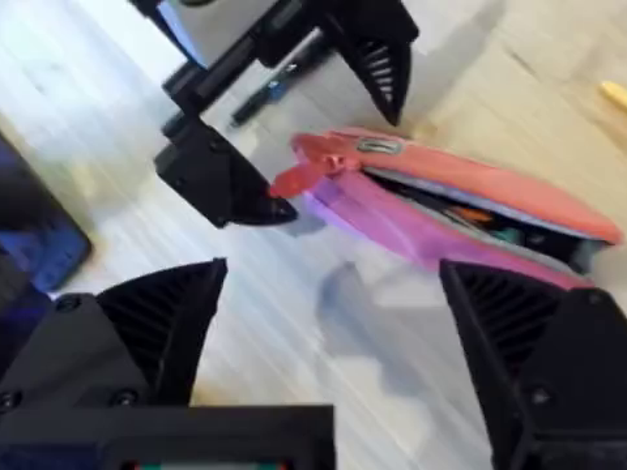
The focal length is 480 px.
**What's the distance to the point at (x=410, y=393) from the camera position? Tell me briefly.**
I'd say 39.2 cm.

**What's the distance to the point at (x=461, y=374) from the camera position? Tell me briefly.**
I'd say 38.2 cm.

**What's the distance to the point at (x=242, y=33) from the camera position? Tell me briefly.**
I'd say 24.5 cm.

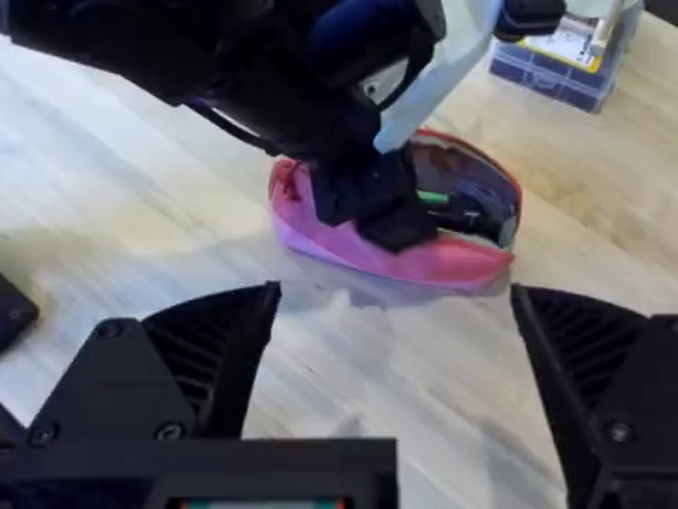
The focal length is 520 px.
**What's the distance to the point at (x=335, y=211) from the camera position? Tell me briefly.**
I'd say 33.8 cm.

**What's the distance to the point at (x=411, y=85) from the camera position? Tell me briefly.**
I'd say 27.1 cm.

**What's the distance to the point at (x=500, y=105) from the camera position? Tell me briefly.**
I'd say 55.7 cm.

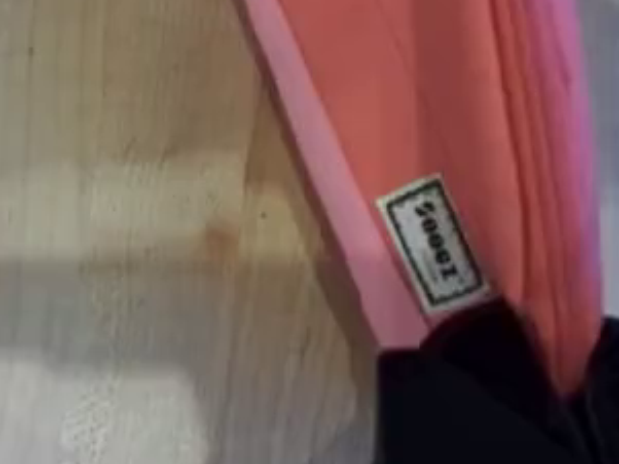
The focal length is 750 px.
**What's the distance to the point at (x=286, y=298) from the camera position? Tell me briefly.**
I'd say 23.9 cm.

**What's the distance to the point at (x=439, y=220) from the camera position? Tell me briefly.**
I'd say 19.1 cm.

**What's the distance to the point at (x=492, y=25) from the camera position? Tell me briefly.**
I'd say 17.5 cm.

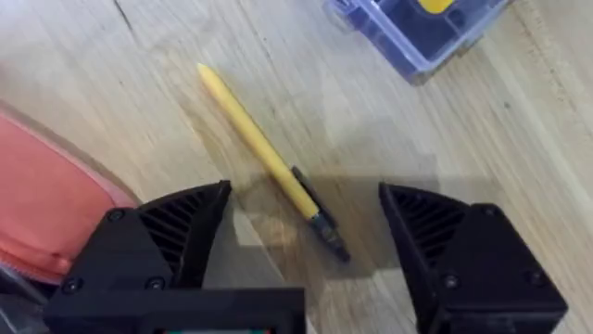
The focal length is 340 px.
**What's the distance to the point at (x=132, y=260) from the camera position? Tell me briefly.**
I'd say 14.0 cm.

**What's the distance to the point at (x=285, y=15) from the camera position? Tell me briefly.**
I'd say 21.1 cm.

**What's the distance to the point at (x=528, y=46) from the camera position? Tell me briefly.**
I'd say 21.7 cm.

